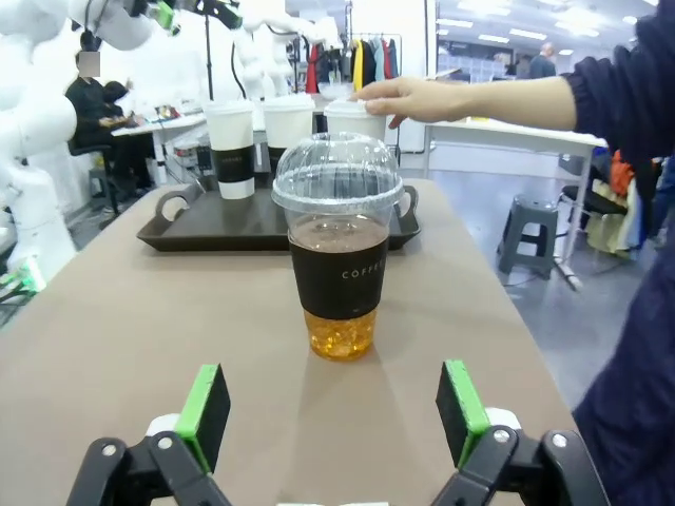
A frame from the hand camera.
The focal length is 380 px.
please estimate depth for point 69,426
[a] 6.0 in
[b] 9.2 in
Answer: b
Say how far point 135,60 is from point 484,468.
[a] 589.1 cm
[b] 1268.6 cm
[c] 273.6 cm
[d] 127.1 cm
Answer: c
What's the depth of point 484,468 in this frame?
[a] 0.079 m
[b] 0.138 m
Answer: a
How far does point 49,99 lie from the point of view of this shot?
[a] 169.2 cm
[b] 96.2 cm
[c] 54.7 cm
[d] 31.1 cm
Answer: c
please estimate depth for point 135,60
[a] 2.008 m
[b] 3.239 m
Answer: a
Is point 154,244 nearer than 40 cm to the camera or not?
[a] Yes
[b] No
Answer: b
